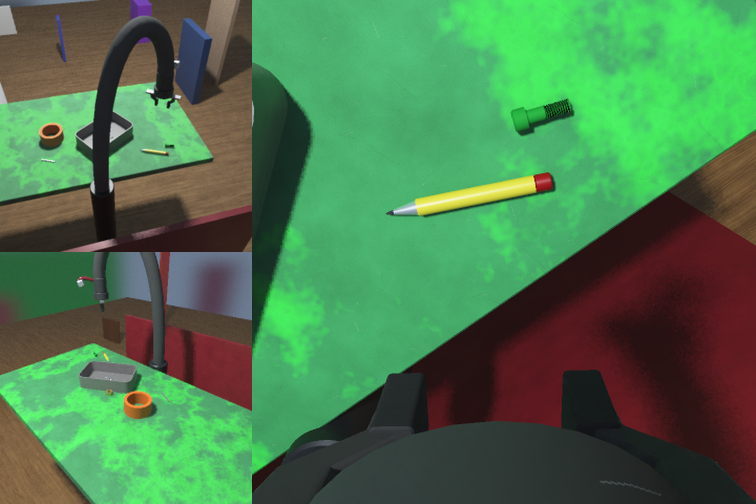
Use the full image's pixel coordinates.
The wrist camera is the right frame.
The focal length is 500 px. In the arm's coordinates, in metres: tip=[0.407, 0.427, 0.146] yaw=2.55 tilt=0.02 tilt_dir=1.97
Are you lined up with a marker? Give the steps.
Marker: pixel (476, 195)
Spot straight below the gripper: (486, 194)
Offset right in the image ~ -0.007 m
Offset up in the image ~ -0.001 m
Image right, in the arm's axes = (cos(yaw), sin(yaw)) = (cos(2.55), sin(2.55)) = (-0.830, 0.558)
Image up, in the arm's axes = (-sin(yaw), cos(yaw)) = (-0.558, -0.830)
Move = offset right * image right + offset up * image up = -0.007 * (-0.830, 0.558) + (-0.001) * (-0.558, -0.830) = (0.006, -0.003) m
New position = tip + move = (0.407, 0.427) + (0.006, -0.003) = (0.413, 0.424) m
Length of the move = sqrt(0.006**2 + (-0.003)**2) = 0.007 m
Lined up (within 0.02 m)? 0.007 < 0.02, so yes
